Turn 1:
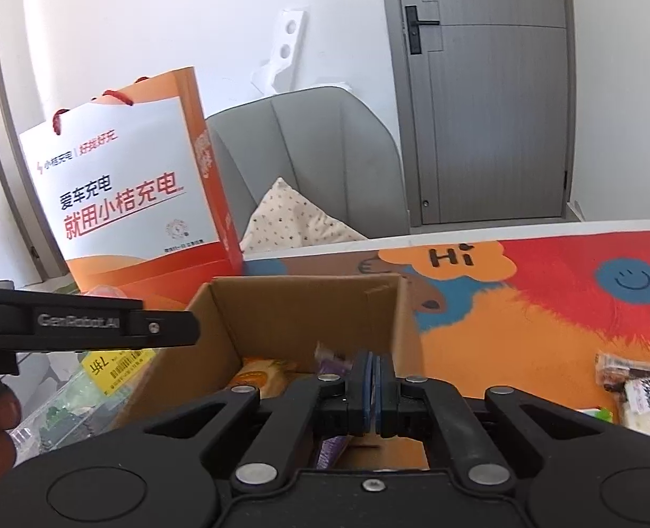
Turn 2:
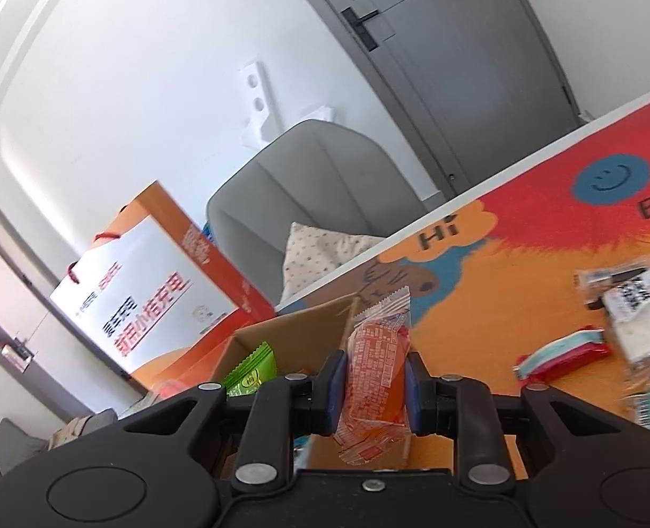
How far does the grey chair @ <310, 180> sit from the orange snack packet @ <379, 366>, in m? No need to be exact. 0.9
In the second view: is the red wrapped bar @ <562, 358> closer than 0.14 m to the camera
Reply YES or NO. NO
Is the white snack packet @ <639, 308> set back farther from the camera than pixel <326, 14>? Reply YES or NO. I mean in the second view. NO
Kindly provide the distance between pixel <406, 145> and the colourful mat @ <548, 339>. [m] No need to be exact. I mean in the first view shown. 1.7
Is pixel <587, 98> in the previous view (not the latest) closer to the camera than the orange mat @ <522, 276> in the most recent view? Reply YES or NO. NO
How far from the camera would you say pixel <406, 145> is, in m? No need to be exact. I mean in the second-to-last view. 1.8
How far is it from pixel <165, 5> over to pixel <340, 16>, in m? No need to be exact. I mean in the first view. 0.9
